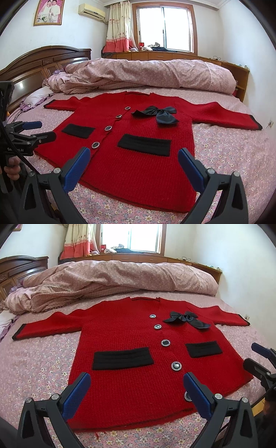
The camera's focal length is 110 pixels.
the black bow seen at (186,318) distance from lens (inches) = 14.4
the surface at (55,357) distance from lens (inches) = 8.5
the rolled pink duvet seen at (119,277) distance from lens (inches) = 19.0
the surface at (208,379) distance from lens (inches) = 7.2
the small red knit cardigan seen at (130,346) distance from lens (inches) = 9.8
